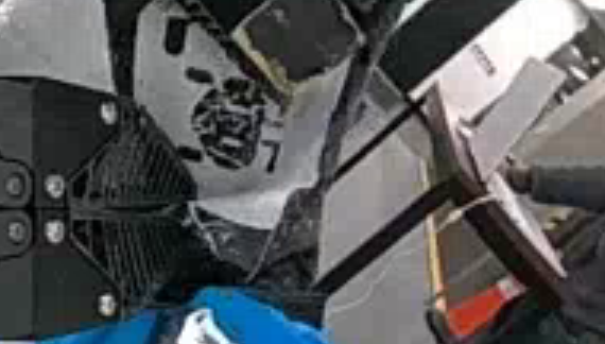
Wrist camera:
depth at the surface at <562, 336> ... 1.26 metres.
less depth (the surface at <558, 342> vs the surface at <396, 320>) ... The surface at <558, 342>.
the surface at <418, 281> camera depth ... 4.51 metres.
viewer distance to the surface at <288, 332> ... 0.60 metres.
